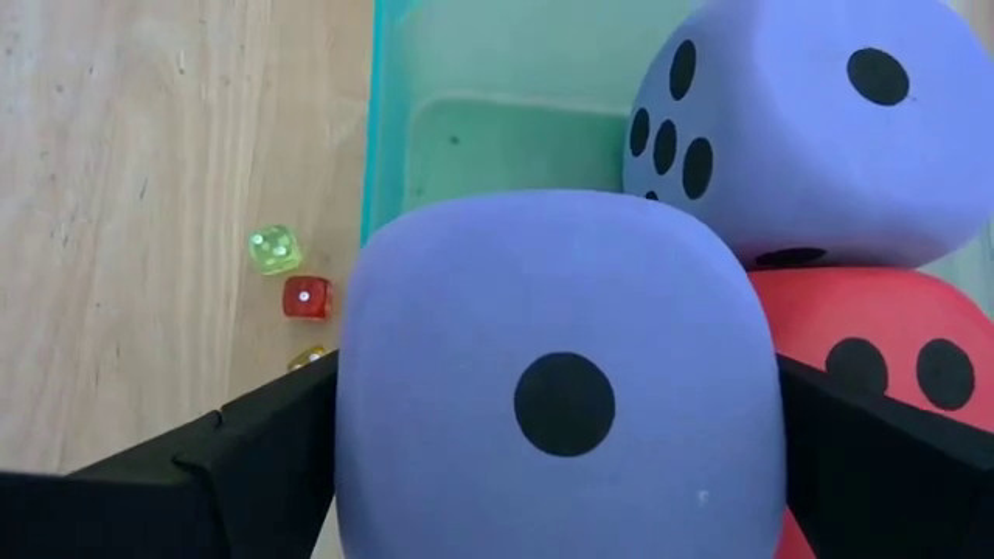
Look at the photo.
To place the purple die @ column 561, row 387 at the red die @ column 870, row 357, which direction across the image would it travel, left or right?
right
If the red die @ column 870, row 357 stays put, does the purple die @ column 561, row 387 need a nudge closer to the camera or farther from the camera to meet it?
farther
